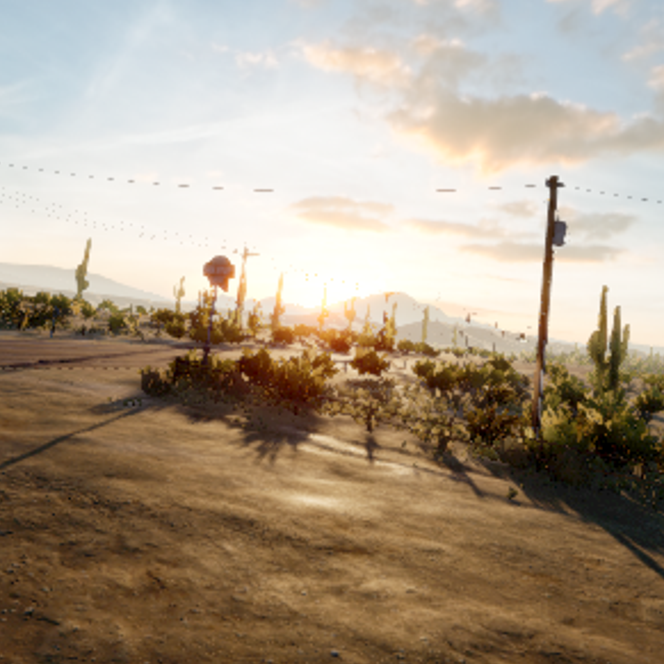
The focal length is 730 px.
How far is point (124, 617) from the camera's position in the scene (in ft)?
25.4

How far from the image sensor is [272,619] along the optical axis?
836 centimetres

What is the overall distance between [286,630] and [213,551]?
7.09ft

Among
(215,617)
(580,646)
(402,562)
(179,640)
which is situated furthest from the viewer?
(402,562)

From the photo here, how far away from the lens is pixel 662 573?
1296 centimetres

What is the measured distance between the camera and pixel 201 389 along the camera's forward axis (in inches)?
970

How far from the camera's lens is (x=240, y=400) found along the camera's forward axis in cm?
2455

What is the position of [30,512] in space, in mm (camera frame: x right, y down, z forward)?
(-4134, 2387, 10199)

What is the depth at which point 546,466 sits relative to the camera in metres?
21.9

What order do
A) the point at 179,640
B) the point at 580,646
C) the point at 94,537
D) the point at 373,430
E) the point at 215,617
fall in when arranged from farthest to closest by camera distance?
the point at 373,430 → the point at 94,537 → the point at 580,646 → the point at 215,617 → the point at 179,640

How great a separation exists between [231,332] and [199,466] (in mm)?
44709

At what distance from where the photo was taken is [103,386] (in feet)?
75.0

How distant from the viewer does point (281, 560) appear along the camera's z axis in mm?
10226

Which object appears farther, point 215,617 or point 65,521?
point 65,521

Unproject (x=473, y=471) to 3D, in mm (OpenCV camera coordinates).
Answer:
(3430, 3316, 19535)

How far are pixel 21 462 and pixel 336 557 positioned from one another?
5.57m

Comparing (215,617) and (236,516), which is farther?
(236,516)

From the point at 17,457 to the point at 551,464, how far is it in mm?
13245

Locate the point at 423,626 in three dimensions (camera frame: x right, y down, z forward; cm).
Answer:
(94, 312, 878)

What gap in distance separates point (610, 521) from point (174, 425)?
9.71m

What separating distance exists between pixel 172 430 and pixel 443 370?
92.4ft

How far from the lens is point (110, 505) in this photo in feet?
36.0

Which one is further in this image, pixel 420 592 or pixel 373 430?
pixel 373 430
